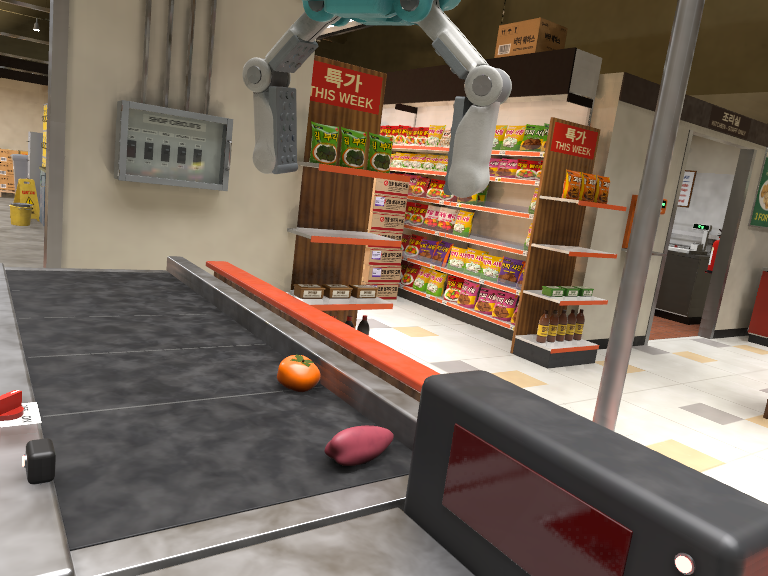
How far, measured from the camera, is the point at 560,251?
4442mm

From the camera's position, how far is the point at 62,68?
2.59 metres

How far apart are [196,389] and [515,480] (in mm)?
580

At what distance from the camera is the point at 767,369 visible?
546.6 centimetres

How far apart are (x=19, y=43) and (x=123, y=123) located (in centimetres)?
1740.9

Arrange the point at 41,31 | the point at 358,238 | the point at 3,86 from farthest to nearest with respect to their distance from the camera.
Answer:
the point at 41,31
the point at 3,86
the point at 358,238

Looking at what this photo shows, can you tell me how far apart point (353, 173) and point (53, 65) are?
4.811 feet

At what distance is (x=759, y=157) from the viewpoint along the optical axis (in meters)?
6.30

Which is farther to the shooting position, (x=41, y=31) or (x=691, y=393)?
(x=41, y=31)

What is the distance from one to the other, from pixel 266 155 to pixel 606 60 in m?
9.92

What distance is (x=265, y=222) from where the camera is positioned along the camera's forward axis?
329.4 centimetres

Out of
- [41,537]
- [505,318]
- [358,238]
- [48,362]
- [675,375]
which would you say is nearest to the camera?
[41,537]

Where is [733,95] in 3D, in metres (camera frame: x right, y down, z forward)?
(4.412, -2.430, 7.415)

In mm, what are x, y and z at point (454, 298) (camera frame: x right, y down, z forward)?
(714, 106, 5948)

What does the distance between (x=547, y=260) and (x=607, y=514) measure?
14.907 ft

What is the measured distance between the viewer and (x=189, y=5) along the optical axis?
9.291ft

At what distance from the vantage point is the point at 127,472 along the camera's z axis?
0.67 metres

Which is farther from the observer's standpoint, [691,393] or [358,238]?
[691,393]

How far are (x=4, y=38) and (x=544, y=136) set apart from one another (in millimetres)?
17132

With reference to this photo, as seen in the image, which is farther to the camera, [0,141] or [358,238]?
[0,141]

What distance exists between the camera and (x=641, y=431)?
3.48 meters

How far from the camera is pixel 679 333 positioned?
261.76 inches

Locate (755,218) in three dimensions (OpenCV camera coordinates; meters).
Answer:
(4.115, -0.770, 6.507)
